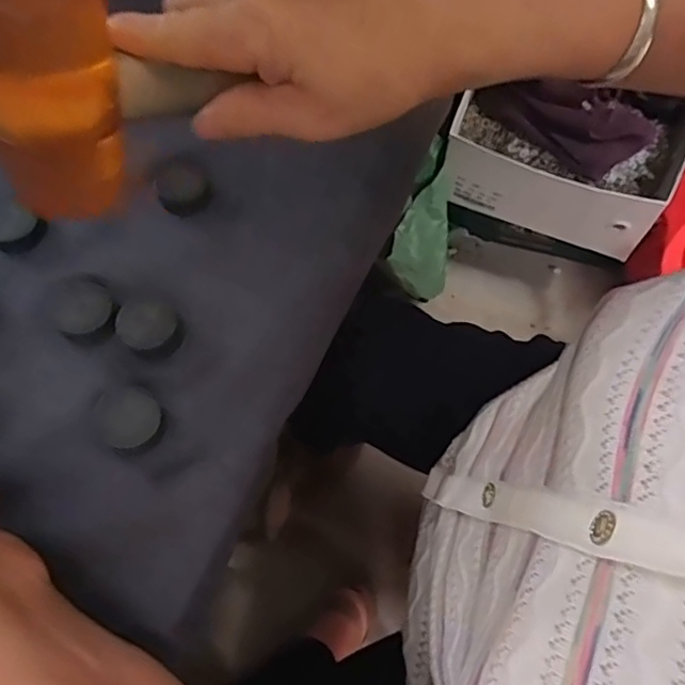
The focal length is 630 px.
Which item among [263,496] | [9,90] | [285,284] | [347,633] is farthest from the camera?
[263,496]

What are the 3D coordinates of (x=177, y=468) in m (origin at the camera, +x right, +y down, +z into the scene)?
(-0.084, 0.064, 0.322)

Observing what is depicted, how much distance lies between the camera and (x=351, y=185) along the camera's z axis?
39.4 centimetres

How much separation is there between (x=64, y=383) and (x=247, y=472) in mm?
113

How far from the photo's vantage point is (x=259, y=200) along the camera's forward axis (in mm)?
391

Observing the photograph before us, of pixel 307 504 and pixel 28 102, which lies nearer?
pixel 28 102

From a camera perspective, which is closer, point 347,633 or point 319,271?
point 319,271

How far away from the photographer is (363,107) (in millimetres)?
257

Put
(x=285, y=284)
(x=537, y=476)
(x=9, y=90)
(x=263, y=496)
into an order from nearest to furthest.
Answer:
(x=9, y=90) → (x=537, y=476) → (x=285, y=284) → (x=263, y=496)

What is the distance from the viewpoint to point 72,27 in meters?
0.233

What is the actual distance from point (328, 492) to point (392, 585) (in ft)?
0.445

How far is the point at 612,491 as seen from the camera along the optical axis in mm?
222

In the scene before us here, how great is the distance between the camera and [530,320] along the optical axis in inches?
35.99

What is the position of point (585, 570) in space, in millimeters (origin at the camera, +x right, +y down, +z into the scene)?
(84, 78, 217)

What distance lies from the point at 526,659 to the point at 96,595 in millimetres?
192

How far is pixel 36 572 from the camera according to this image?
27.5cm

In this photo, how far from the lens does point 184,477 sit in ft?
1.051

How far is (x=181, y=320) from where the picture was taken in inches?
14.09

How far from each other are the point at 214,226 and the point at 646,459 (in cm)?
27.1

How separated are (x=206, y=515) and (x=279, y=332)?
0.353 feet

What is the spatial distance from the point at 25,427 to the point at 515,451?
25.4cm

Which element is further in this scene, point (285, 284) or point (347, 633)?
point (347, 633)

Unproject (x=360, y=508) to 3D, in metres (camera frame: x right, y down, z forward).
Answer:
(0.022, 0.208, 0.793)
